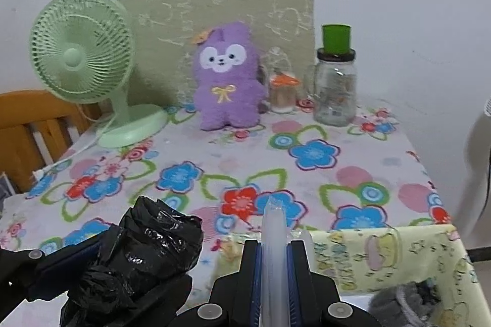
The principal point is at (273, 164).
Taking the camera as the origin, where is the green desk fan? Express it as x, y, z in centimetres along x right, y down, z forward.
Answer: [-31.4, -18.6, 44.1]
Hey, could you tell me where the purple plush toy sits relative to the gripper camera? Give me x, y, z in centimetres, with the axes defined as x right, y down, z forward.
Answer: [-8.6, -17.7, 56.6]
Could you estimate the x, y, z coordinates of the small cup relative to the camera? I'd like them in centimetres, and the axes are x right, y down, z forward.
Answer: [2.7, -16.2, 61.7]
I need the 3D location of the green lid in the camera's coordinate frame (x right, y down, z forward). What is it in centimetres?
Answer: [11.3, -23.0, 49.8]
